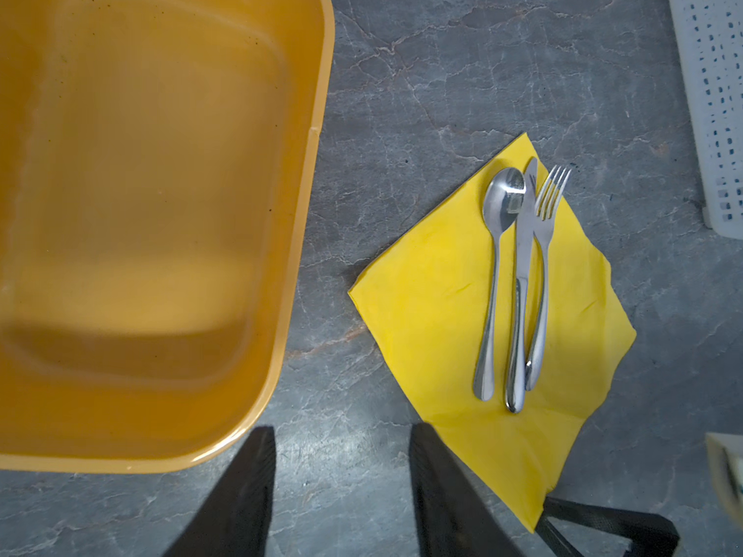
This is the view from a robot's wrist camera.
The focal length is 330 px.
After a quarter turn to the left, which edge would the knife seen at (515, 391) be closer to, the bottom or top?

top

Scanning the photo from its right edge to its left, does the centre come before or after the knife seen at (515, 391)?

after

Which direction, right or left, would the fork seen at (551, 193) travel in this view if relocated to the gripper's other side?

left

Cropping away the half of the image without the fork seen at (551, 193), which half would be kept, right or left?

right

Mirror this picture across its vertical midline: is the spoon seen at (505, 189) now left or right of centre?

left

